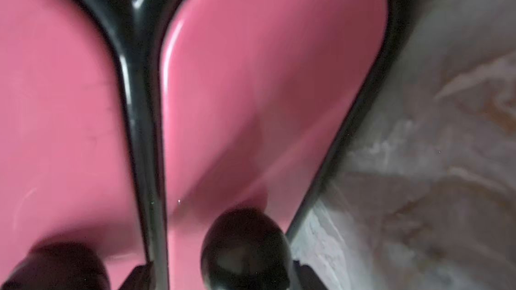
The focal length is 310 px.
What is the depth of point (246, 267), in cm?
8.9
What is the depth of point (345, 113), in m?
0.082
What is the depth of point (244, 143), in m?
0.080
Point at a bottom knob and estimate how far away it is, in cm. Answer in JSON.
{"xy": [244, 262], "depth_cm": 8.9}
